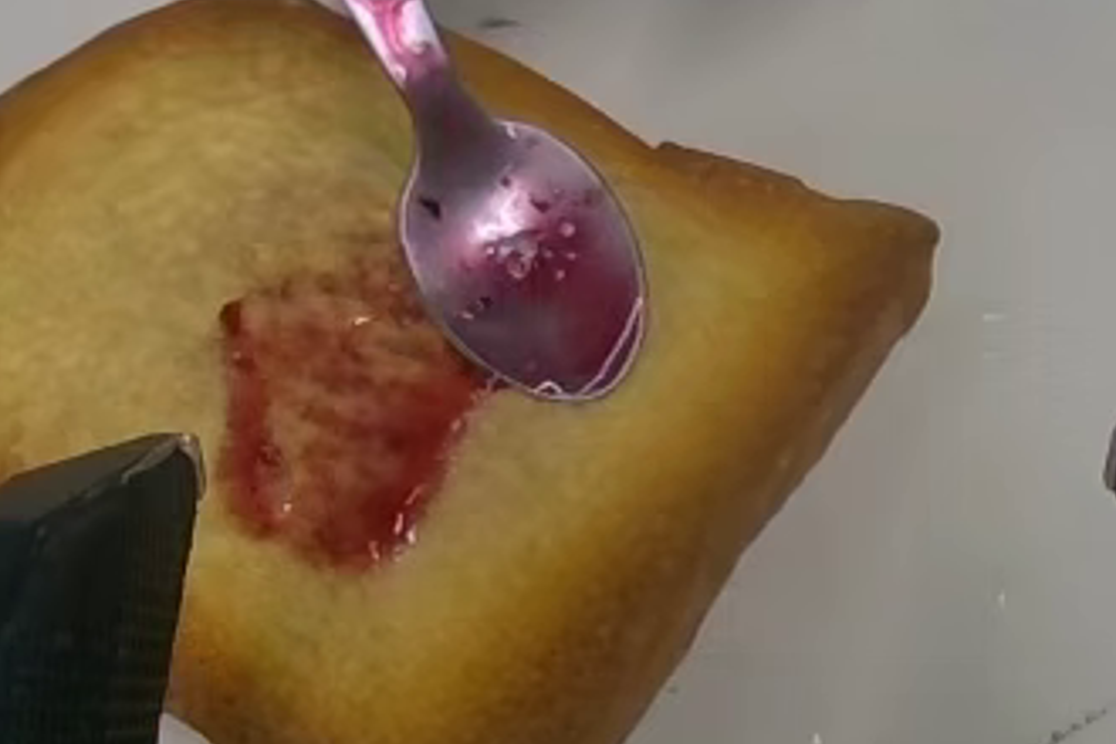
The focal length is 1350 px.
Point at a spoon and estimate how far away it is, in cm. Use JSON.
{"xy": [519, 241], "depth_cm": 16.8}
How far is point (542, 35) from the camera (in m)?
0.243
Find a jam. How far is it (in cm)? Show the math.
Pixel: (353, 400)
Edges: (225, 490), (442, 335)
Size in pixels = √((442 − 225)² + (490 − 335)²) = 267 px
Actual size ≈ 3.4 cm
Depth = focal length × actual size ÷ size in pixels = 1350 × 3.4 ÷ 267 = 17.2 cm
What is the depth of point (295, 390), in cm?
17.0
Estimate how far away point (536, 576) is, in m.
0.154
